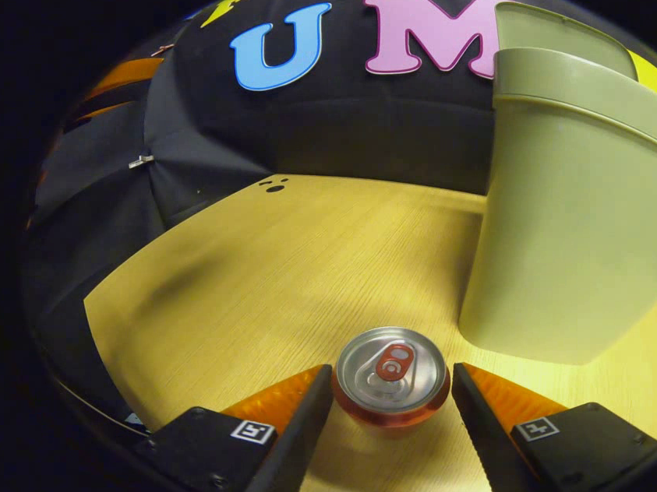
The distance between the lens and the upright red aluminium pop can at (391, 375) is 9.9 cm.
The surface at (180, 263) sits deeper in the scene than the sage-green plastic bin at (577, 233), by 33.8 cm.
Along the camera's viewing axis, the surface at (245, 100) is 56.2 cm out.
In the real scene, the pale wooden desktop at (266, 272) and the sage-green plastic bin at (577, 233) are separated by 36.1 cm, point to point.
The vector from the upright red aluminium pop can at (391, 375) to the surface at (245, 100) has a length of 76.4 cm.
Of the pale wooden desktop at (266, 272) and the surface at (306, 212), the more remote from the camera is the surface at (306, 212).
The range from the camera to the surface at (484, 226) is 15.7 cm.
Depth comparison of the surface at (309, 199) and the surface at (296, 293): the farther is the surface at (309, 199).
